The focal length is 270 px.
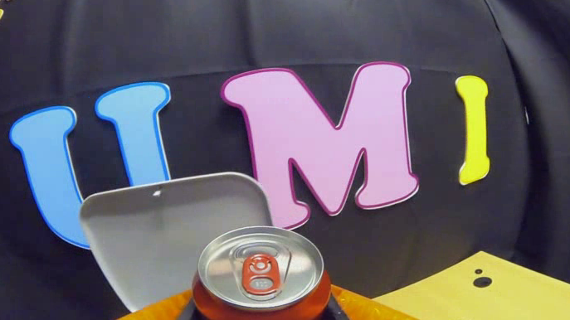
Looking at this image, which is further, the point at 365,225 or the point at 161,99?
the point at 365,225

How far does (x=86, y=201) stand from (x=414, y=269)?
0.719 meters

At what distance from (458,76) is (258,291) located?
64.4 cm

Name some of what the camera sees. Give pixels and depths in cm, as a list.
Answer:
- red pop can (262,312): 9.0 cm

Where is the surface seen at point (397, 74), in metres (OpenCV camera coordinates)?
(0.217, -0.184, 0.449)

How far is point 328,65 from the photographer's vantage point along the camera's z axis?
42.4 cm

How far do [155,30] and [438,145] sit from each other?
606mm

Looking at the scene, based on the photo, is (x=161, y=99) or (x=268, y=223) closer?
(x=268, y=223)

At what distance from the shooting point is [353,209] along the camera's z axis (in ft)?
1.612

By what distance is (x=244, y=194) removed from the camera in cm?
23.6

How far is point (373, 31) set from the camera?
430 millimetres

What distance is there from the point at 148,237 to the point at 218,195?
8.9 centimetres

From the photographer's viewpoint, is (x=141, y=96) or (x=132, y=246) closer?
(x=132, y=246)

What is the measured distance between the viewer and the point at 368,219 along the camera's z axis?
0.506 m

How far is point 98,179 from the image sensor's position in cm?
37.1

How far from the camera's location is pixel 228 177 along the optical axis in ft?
0.753

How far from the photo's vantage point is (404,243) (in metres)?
0.549

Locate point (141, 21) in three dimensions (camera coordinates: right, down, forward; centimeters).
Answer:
(-23.9, -27.4, 34.6)
